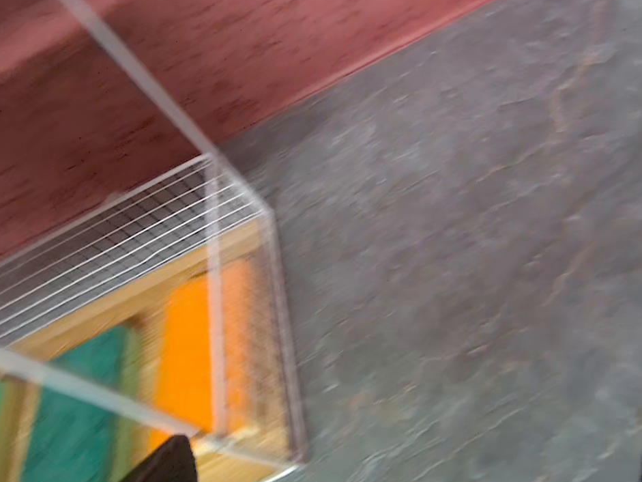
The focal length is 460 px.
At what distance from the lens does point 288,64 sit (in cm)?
47.8

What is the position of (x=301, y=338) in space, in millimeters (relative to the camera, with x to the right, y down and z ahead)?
(-10, 64, 346)

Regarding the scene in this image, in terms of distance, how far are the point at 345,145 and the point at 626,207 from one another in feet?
0.78

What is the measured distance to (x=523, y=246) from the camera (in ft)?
0.96

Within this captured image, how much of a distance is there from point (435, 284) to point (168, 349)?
0.19 metres

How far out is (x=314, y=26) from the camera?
45.0 centimetres

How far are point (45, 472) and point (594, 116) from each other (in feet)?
1.46

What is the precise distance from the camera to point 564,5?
375mm

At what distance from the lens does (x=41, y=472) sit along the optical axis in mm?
358

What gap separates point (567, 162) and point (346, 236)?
176 millimetres

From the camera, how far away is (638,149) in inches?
11.15

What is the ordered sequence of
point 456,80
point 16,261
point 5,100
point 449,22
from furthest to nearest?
point 16,261 > point 5,100 > point 449,22 > point 456,80

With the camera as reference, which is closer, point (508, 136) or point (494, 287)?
point (494, 287)

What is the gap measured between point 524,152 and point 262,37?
27.3cm

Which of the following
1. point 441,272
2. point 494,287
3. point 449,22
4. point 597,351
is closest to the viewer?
point 597,351

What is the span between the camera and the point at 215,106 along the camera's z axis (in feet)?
1.65

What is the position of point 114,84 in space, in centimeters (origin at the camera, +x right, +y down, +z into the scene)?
(-18.8, -14.1, 47.2)

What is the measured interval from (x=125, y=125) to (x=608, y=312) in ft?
1.54

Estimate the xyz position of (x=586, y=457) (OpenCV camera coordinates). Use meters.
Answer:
(0.138, 0.105, 0.226)

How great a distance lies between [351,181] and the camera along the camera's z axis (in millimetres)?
396

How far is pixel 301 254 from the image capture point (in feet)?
1.26

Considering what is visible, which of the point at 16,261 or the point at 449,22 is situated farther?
the point at 16,261

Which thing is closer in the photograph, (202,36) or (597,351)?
(597,351)
